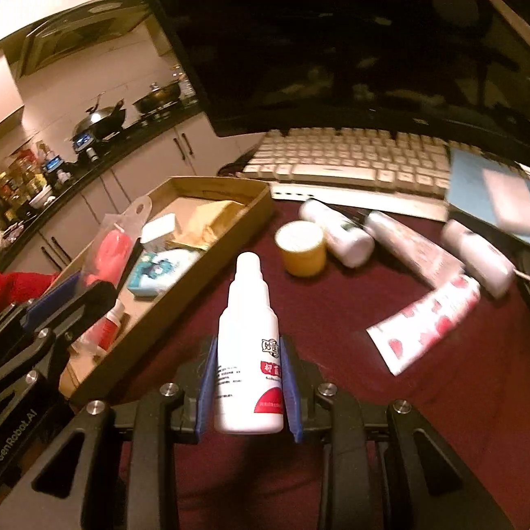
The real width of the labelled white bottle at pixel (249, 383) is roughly 2.7 centimeters.
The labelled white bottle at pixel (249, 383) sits 9.4 centimeters from the camera.
